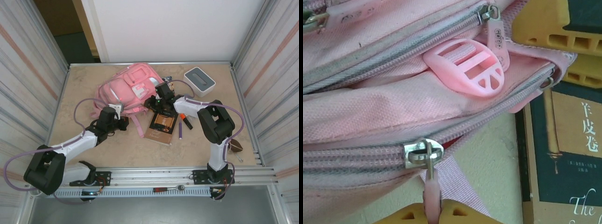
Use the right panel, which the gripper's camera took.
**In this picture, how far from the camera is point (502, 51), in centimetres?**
~13.8 centimetres

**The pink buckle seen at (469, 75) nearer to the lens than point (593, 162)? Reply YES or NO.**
YES

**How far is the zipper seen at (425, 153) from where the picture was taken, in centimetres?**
~9.4 centimetres

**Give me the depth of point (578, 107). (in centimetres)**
~25.3 centimetres

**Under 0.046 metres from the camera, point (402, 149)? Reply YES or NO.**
NO

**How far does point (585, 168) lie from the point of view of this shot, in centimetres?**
~22.7 centimetres

